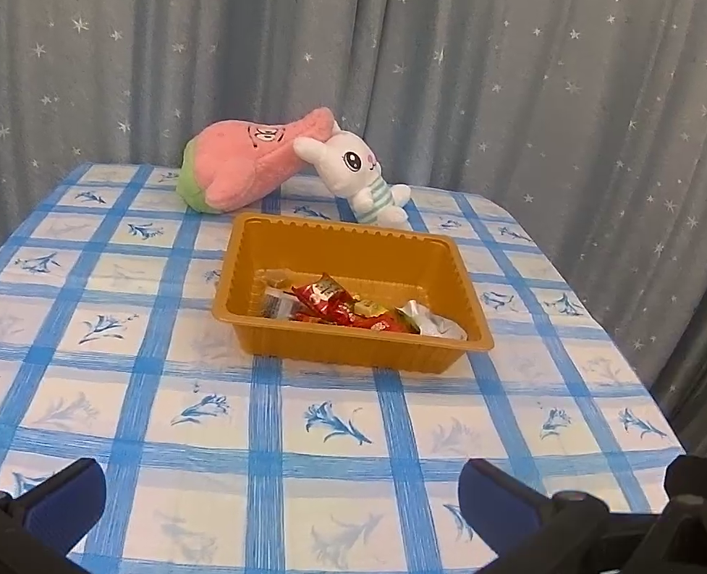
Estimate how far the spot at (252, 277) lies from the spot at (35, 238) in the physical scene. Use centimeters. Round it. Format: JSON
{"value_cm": 31}

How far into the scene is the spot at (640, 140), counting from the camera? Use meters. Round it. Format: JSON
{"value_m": 1.11}

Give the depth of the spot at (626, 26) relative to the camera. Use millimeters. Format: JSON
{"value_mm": 902}

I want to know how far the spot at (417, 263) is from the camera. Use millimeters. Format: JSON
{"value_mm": 674}

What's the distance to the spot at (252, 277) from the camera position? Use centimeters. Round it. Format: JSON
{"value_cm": 63}

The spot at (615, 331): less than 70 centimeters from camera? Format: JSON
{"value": false}

